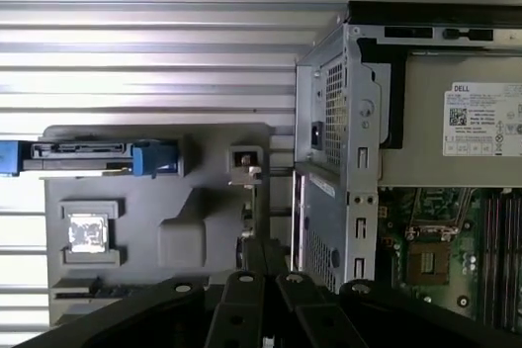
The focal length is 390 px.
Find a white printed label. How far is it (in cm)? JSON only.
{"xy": [493, 120], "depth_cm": 22.5}
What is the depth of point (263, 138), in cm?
37.6
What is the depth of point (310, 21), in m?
0.373
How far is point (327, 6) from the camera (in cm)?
37.3
